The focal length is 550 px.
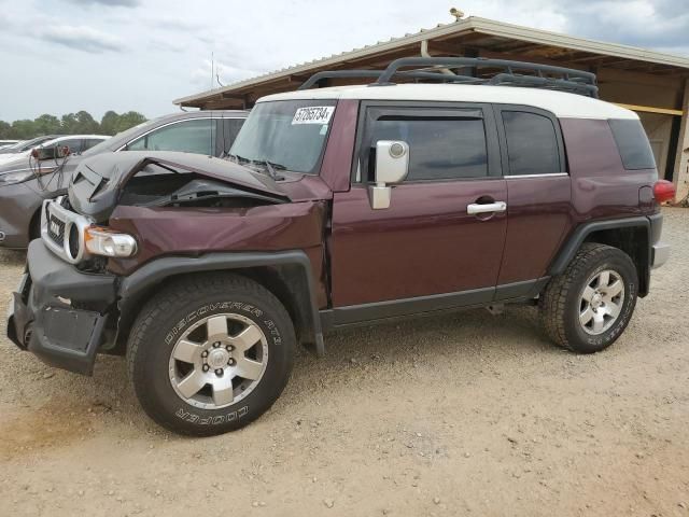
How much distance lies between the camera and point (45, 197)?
6031mm

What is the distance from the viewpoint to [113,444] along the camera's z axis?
2.93 metres

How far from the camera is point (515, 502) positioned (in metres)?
2.55

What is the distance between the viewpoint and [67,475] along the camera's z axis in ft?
8.70

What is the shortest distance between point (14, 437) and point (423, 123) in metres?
2.95

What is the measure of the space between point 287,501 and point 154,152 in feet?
6.66

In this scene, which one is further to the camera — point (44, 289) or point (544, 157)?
point (544, 157)

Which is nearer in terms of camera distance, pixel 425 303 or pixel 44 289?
pixel 44 289

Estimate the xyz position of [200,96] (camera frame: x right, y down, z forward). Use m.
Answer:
(-5.08, -5.73, 19.38)

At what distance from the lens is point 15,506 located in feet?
7.95

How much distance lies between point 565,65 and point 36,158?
395 inches

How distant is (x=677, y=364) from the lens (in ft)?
13.4

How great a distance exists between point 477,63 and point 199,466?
3166mm

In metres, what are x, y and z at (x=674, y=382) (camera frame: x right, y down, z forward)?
(2.28, 0.86, 3.79)

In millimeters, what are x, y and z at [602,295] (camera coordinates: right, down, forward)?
(2004, 289, 4262)

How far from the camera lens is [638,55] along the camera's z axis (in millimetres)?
11016

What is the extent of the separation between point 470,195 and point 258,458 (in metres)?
2.03

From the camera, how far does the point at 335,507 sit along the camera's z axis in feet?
8.18

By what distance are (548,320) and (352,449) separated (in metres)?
2.04

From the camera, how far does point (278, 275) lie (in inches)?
123

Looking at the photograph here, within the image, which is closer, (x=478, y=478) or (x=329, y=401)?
(x=478, y=478)
